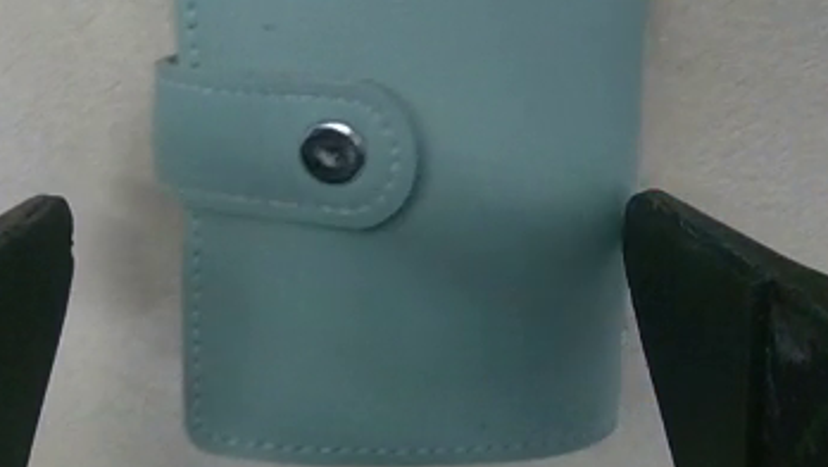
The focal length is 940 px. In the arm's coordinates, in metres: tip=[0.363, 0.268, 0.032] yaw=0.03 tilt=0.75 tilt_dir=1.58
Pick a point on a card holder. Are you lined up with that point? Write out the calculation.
Card holder: at (400, 84)
Spot straight below the gripper: (344, 209)
Offset right in the image: about 0.009 m
Offset up in the image: about 0.021 m
Image right, in the arm's axes = (cos(yaw), sin(yaw)) = (cos(0.03), sin(0.03)) = (1.000, 0.030)
Image up, in the arm's axes = (-sin(yaw), cos(yaw)) = (-0.030, 1.000)
Move = offset right * image right + offset up * image up = 0.009 * (1.000, 0.030) + 0.021 * (-0.030, 1.000) = (0.008, 0.021) m
Target = tip + move = (0.363, 0.268) + (0.008, 0.021) = (0.371, 0.289) m
Distance to move = sqrt(0.008^2 + 0.021^2) = 0.022 m
Lined up (within 0.02 m)? 0.022 >= 0.02, so no
